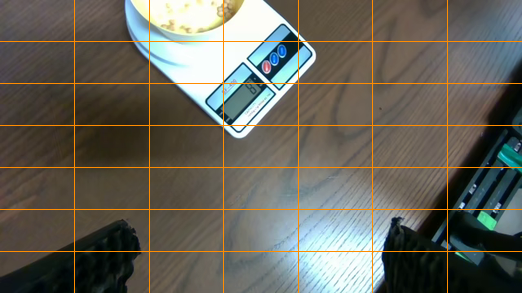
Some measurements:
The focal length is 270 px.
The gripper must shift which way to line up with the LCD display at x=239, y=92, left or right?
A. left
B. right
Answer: A. left
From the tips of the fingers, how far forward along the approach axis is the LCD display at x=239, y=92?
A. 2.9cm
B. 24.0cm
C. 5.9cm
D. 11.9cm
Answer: B. 24.0cm
